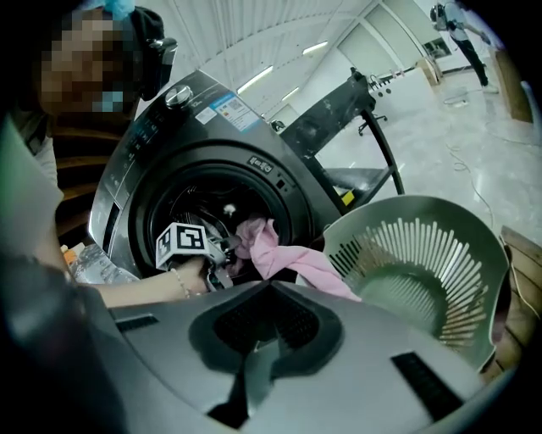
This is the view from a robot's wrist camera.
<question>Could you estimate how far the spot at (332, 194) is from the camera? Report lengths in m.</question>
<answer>0.530 m</answer>
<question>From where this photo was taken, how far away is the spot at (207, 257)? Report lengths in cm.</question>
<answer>22.1 cm</answer>
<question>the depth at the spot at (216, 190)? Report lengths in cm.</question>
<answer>66.0 cm</answer>
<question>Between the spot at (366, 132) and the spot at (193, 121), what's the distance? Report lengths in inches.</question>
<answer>115.1 in</answer>
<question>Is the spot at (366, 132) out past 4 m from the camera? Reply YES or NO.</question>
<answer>NO</answer>
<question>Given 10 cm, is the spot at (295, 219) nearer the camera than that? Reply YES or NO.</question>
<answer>NO</answer>
